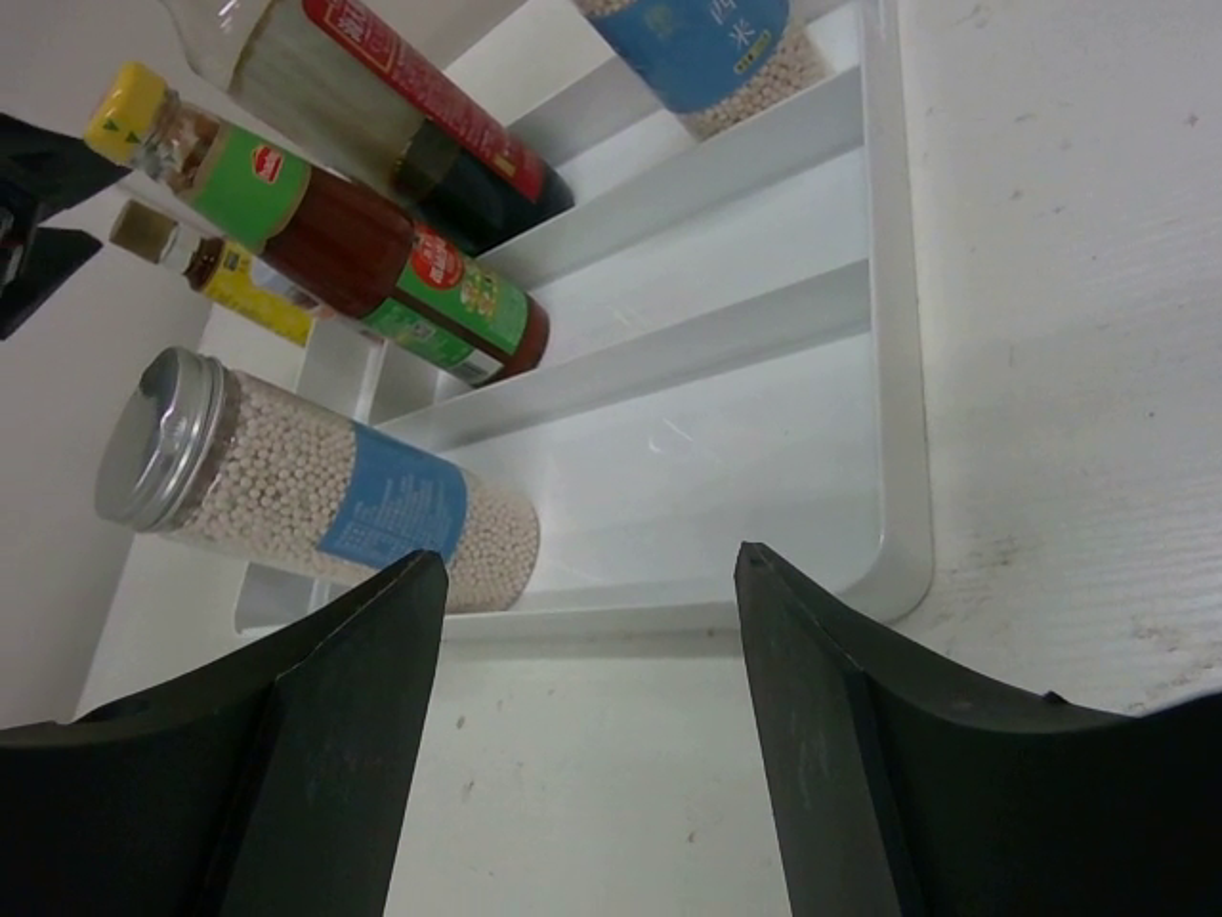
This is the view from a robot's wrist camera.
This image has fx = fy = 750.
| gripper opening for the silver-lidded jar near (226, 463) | 5.4 cm |
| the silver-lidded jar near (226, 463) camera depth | 22.5 cm |
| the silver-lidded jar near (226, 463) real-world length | 15.7 cm |
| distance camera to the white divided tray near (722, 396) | 28.2 cm |
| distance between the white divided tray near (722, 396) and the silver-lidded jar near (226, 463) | 16.9 cm |
